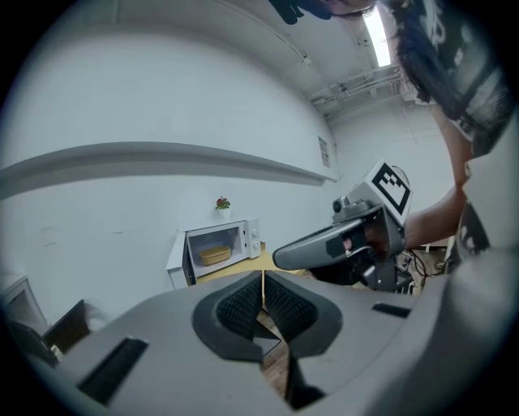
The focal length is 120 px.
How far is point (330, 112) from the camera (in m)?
2.254
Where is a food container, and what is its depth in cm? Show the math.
Pixel: (214, 255)
Opposite edges: (201, 259), (231, 250)
Apparent size = √((231 − 201)² + (259 − 250)²) = 31 px
True size ≈ 16.3 cm
Depth = focal length × true size ÷ apparent size = 120 × 16.3 ÷ 31 = 63.1 cm
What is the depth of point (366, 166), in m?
1.991
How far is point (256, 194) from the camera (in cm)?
118.7
